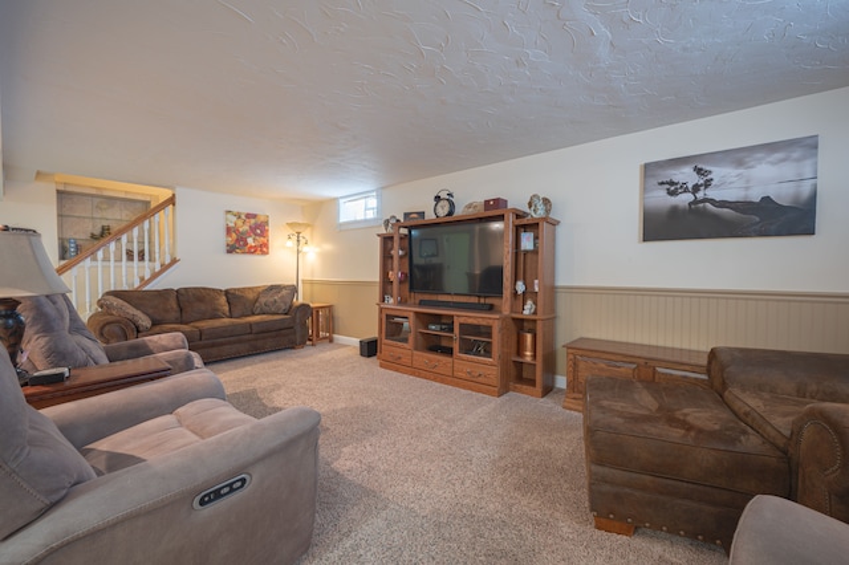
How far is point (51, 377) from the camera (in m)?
1.639
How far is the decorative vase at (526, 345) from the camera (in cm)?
324.4
